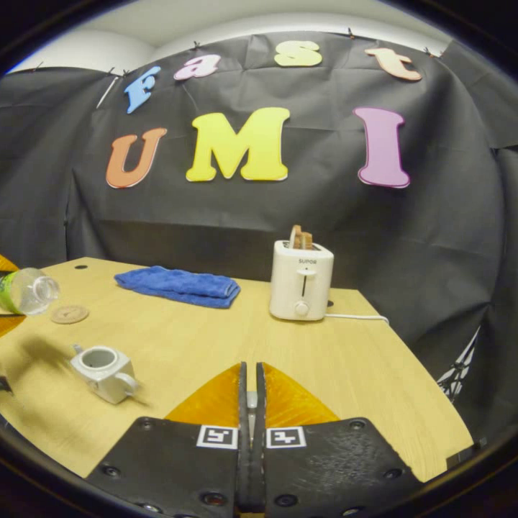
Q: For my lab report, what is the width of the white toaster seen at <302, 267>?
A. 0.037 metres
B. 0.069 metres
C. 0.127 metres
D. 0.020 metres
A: C
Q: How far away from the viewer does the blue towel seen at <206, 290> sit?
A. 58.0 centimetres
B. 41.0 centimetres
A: A
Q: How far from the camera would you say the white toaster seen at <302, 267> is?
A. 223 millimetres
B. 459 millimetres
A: B
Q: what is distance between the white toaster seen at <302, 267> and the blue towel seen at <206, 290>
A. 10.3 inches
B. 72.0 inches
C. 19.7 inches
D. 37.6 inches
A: A
